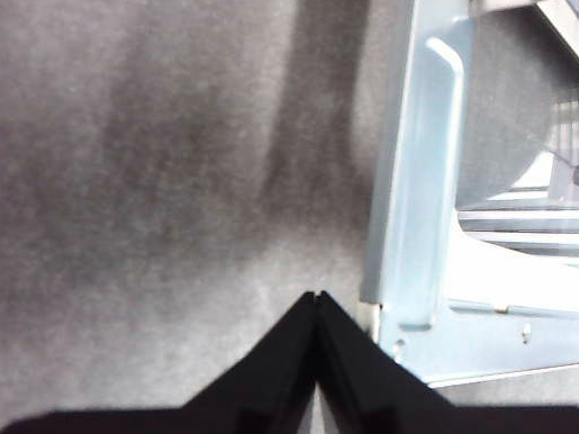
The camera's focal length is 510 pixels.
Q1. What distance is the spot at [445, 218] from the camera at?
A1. I'd estimate 13.7 cm.

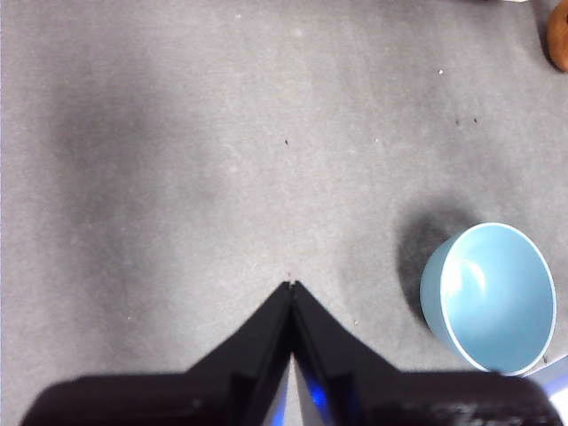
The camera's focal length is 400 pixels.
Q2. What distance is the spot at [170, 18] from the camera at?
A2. I'd estimate 32.4 cm.

